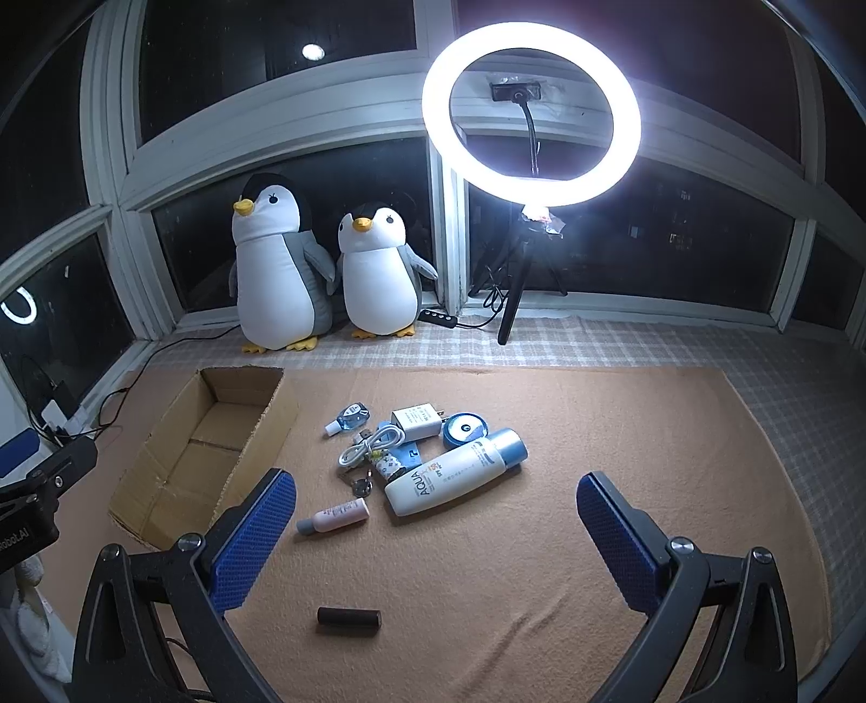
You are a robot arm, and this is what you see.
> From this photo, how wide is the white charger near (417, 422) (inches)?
Probably around 2in.
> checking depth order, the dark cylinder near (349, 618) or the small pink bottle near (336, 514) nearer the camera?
The dark cylinder is nearer.
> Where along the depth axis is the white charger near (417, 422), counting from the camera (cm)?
I'd say 36cm.
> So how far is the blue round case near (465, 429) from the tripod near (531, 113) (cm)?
It comes to 44cm.
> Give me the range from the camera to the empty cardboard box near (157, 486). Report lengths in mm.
It's 299mm away.
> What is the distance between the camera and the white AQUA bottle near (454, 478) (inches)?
The camera is 12in from the white AQUA bottle near (454, 478).
